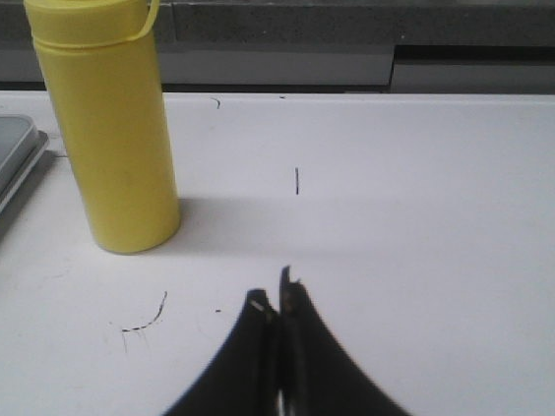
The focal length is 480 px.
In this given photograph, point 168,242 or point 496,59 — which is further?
point 496,59

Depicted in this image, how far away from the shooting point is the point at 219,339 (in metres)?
0.273

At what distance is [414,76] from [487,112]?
84 mm

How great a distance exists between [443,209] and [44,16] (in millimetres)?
287

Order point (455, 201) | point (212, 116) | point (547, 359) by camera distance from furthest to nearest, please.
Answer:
point (212, 116) → point (455, 201) → point (547, 359)

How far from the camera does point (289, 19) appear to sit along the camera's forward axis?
1.548 feet

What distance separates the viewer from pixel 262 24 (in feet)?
1.559

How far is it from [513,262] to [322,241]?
4.88 inches

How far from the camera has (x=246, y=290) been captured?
30.1 cm

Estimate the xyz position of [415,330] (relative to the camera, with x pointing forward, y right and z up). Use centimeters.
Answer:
(27.9, 7.8, -6.9)

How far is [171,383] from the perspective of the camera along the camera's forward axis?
25.2 centimetres

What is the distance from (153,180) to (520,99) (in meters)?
0.404

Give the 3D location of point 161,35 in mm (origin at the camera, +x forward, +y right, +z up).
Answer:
(483, -116, 173)

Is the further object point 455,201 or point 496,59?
point 496,59

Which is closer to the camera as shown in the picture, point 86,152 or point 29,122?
point 86,152

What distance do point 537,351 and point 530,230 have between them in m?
0.107

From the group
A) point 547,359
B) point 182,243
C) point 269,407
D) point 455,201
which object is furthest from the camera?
point 455,201

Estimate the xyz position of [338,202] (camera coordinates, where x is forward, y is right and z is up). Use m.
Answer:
(0.373, 0.046, 0.005)

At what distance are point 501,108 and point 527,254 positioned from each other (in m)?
0.220

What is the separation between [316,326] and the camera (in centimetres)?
9.3

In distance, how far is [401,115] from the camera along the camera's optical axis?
0.484 m

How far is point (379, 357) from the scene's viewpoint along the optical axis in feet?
0.868

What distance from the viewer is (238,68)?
1.693 feet
